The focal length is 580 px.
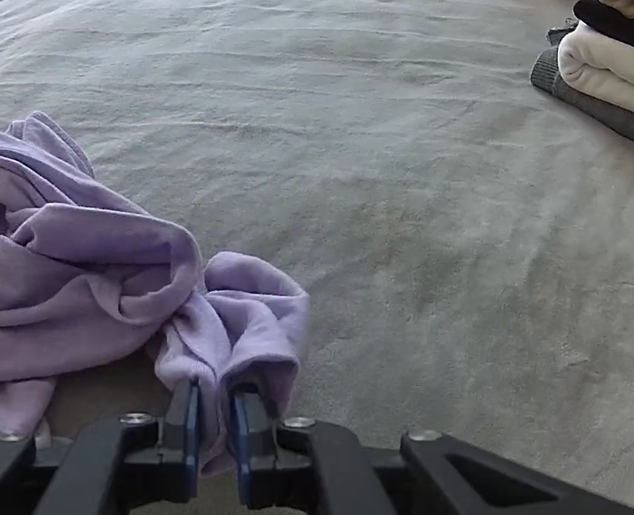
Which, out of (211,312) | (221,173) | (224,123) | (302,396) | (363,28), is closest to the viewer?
(211,312)

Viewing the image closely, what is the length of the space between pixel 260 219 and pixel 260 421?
191 millimetres

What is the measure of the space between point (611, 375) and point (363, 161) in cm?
18.6

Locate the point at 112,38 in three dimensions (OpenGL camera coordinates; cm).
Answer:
(-17.9, 20.0, -47.2)

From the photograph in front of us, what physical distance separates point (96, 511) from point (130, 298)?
0.117 meters

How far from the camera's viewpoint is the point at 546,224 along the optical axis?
0.308 meters

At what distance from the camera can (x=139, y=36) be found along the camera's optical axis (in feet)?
1.569

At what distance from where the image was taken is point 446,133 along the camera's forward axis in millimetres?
377

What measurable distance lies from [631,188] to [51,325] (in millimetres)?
358

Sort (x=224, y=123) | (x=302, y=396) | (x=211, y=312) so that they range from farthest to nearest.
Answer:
(x=224, y=123) → (x=302, y=396) → (x=211, y=312)

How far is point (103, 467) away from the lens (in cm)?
7.5

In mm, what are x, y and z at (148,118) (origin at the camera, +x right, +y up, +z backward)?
(-110, 93, -364)

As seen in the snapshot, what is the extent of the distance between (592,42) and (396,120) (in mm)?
180

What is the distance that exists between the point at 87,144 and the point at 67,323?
0.635 feet

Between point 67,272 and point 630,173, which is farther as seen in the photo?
point 630,173

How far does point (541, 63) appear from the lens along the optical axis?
0.449 meters

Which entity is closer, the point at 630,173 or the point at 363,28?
the point at 630,173

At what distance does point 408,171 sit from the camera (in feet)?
1.089

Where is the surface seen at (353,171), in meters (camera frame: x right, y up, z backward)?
(0.022, 0.049, -0.327)

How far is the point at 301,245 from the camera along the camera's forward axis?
278mm

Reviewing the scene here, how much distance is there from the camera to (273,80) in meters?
0.418

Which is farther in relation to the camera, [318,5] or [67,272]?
[318,5]

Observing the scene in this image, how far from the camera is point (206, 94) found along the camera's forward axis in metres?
0.395
